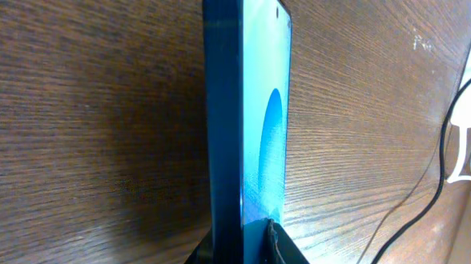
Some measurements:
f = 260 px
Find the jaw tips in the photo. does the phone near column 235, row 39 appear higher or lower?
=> higher
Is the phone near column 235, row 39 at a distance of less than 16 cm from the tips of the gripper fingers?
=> yes
